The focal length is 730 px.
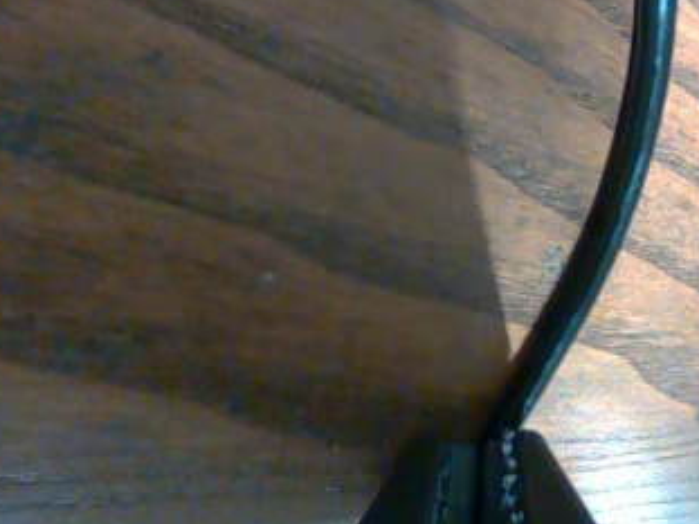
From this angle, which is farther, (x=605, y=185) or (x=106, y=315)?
(x=605, y=185)

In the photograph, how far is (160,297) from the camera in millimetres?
71

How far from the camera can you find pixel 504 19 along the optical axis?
0.076 metres

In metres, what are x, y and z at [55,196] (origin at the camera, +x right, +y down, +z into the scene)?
(-0.023, -0.005, 0.063)

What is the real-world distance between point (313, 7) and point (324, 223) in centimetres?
2.1

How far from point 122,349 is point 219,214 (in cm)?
1.5

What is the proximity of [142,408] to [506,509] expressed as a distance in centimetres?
4.0

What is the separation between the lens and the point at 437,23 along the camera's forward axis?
72 mm

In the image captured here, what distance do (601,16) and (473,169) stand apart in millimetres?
24

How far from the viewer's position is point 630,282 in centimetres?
10.5

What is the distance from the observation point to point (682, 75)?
9.2 cm

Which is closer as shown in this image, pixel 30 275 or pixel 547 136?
pixel 30 275

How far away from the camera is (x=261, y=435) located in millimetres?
83

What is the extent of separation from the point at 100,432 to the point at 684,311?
8.9 cm

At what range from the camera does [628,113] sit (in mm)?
89

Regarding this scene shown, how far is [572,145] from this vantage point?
88 mm

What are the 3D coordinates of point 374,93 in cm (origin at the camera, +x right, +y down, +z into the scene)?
(0.3, -1.7, 7.2)

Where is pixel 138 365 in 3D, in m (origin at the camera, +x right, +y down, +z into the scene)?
(-0.019, 0.009, 0.073)

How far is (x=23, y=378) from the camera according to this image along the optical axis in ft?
0.224
